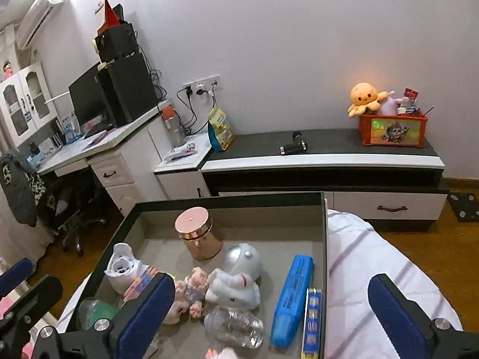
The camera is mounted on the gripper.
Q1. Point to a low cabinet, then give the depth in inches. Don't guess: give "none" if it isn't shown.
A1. [323, 167], 36.9 inches

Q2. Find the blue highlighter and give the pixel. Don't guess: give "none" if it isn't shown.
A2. [292, 300]

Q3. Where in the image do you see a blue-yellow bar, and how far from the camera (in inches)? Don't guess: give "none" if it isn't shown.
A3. [311, 328], 7.0 inches

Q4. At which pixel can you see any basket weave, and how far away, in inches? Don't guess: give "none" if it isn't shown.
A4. none

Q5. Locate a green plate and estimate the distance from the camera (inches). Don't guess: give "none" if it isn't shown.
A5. none

